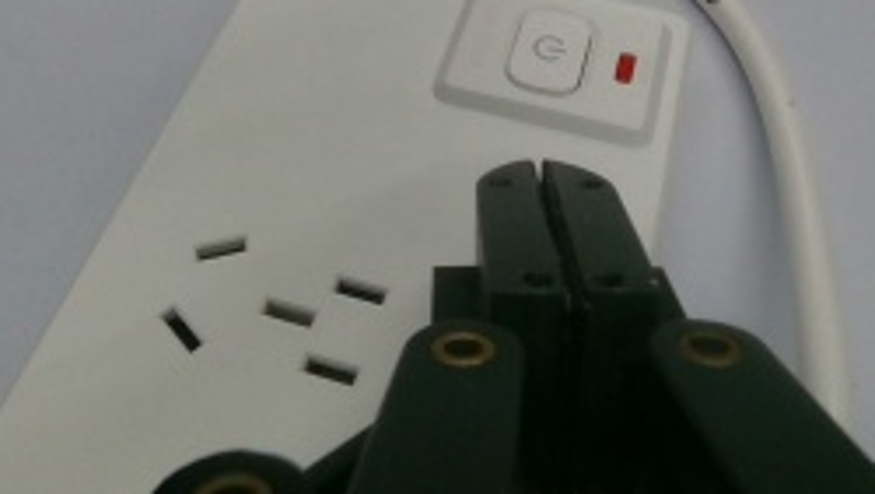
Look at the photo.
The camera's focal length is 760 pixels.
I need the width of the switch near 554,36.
1.3 cm
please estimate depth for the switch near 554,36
13.9 cm
